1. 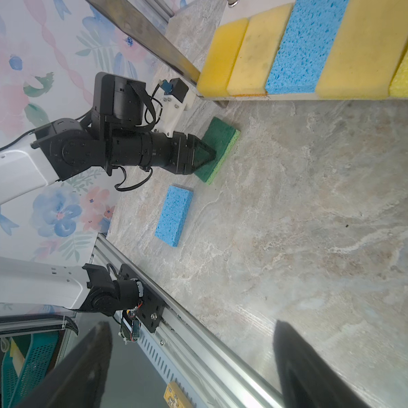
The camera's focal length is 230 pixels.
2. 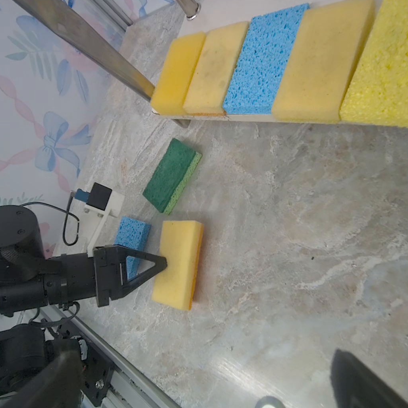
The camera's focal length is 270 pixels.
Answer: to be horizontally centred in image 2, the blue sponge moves left.
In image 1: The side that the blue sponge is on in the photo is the right.
